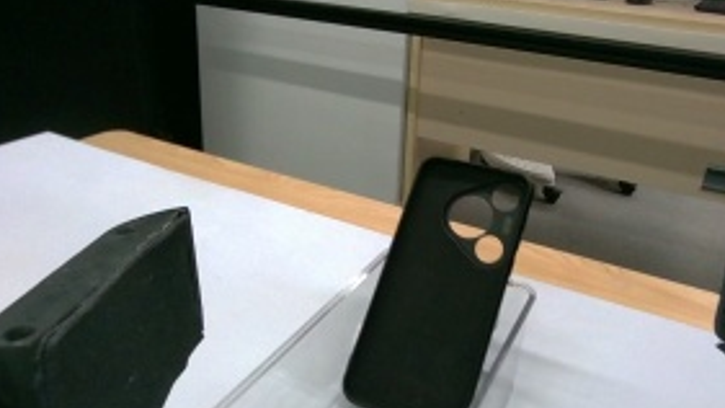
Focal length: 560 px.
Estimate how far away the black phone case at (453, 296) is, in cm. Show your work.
Actual size: about 7.6 cm
Opposite edges: (382, 270), (495, 312)
Size in pixels = sqrt((495 - 382)^2 + (312 - 270)^2) = 121 px
Distance = focal length * actual size / size in pixels = 560 * 7.6 / 121 = 35.2 cm
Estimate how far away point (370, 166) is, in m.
1.781
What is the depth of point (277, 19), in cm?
172.2
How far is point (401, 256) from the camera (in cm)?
36.0
